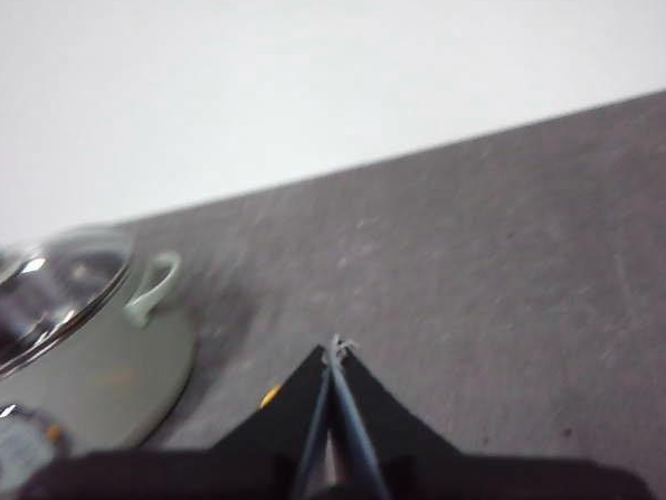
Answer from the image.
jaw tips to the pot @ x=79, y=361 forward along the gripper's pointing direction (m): 0.205
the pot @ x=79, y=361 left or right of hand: left
